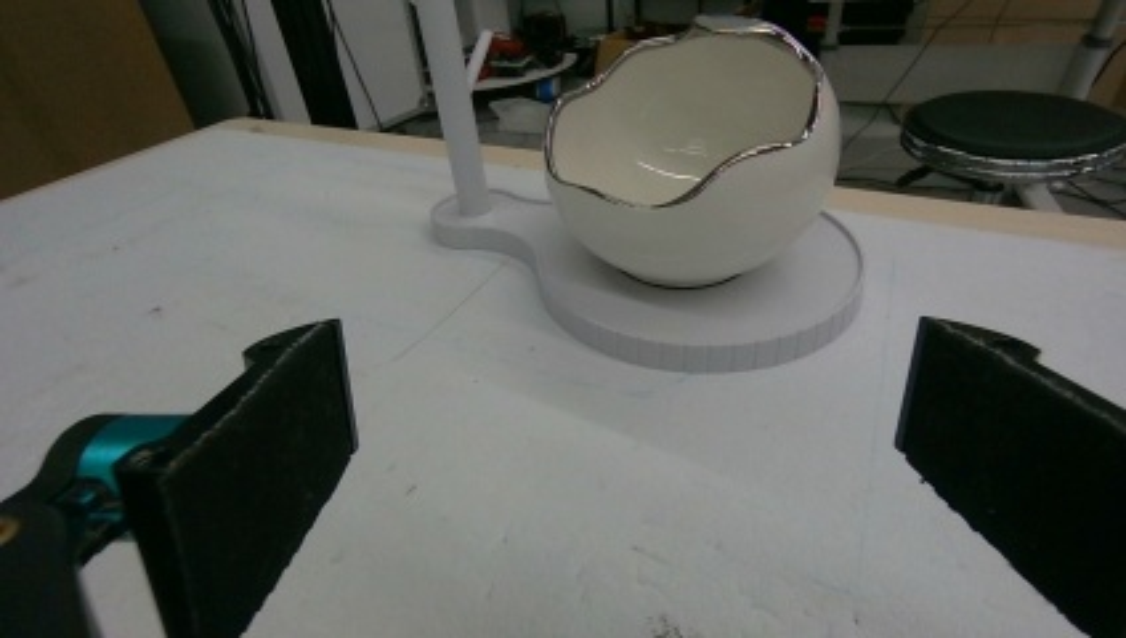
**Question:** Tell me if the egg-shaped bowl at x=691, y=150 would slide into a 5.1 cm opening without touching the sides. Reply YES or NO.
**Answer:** NO

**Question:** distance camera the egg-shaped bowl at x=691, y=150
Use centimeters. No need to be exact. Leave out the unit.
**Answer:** 30

